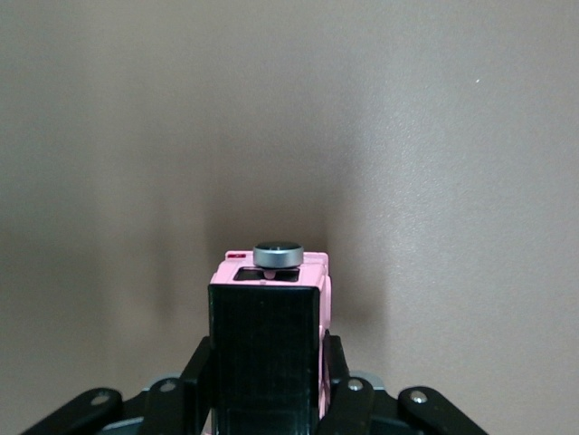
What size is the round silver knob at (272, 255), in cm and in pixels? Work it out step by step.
True size ~ 2.0 cm
Edge pixels: (253, 255), (302, 255)
Size in pixels = 302 - 253 = 49 px
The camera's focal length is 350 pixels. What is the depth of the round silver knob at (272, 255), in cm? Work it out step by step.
Depth = focal length * true size / size in pixels = 350 * 2.0 / 49 = 14.3 cm
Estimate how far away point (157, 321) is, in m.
0.19
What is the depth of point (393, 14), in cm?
16.4
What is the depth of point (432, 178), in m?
0.17
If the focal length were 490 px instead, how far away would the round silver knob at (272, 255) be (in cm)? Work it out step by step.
Depth = focal length * true size / size in pixels = 490 * 2.0 / 49 = 20.0 cm
